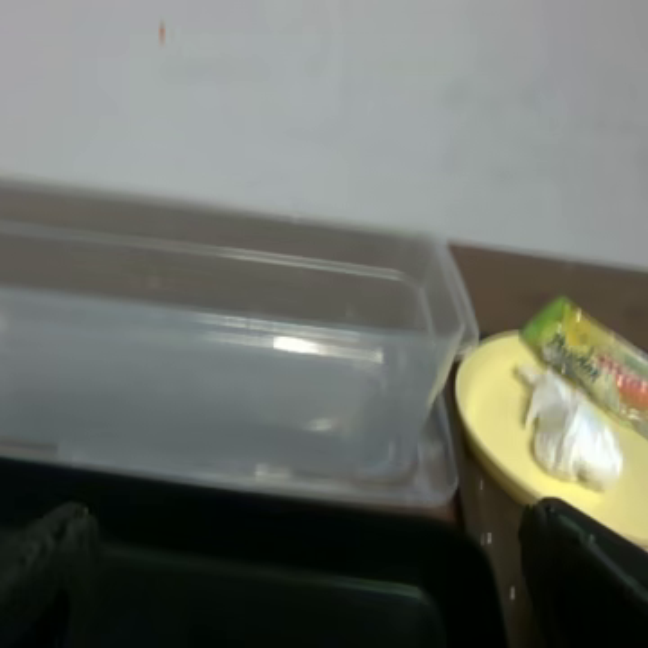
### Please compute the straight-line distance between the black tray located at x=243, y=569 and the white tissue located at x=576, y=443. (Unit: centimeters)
roughly 19.1 cm

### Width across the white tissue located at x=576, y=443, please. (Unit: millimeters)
It's about 42 mm across.

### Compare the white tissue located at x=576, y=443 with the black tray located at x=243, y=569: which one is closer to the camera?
The black tray, by the look of it.

